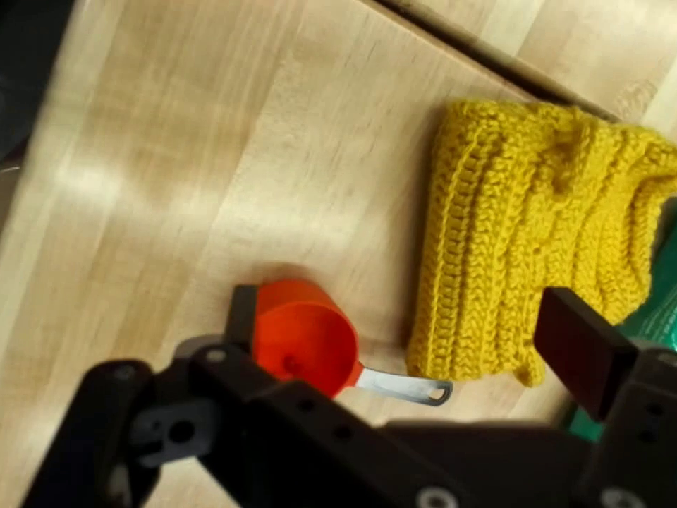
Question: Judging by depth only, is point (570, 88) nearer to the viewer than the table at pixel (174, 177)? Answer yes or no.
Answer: no

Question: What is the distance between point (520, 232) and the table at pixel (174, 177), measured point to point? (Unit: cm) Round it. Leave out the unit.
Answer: 19

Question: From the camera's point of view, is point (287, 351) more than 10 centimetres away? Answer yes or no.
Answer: yes

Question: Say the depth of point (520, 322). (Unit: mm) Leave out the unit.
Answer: 315

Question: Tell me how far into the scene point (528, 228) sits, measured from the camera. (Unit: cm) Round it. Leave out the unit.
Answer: 29

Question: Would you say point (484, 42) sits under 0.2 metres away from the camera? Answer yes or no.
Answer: no

